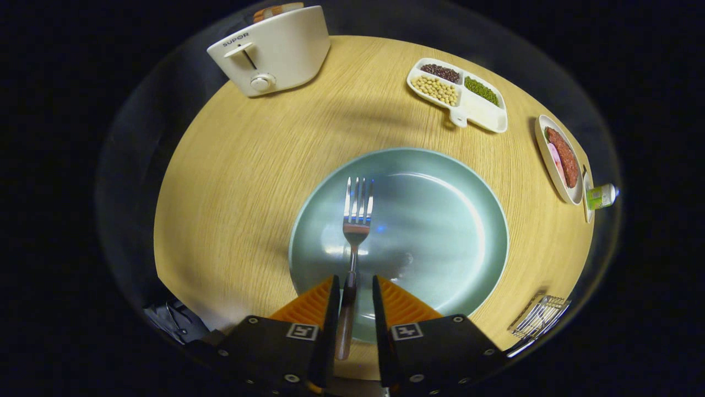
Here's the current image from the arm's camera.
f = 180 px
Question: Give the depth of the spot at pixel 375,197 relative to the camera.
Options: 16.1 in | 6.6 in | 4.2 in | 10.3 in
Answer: 6.6 in

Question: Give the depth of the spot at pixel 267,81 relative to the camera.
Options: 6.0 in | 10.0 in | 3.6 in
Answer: 6.0 in

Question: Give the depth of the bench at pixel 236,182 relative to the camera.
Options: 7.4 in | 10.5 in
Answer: 7.4 in

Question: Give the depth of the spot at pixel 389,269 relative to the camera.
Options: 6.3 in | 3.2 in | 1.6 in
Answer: 6.3 in

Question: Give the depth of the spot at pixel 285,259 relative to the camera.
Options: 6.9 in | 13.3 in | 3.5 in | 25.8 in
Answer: 6.9 in

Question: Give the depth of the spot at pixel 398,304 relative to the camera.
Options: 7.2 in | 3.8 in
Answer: 3.8 in

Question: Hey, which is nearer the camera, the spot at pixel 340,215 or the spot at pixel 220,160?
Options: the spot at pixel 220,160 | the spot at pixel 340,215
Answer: the spot at pixel 340,215

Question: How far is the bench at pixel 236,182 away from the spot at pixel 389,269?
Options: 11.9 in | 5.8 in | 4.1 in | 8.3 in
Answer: 8.3 in

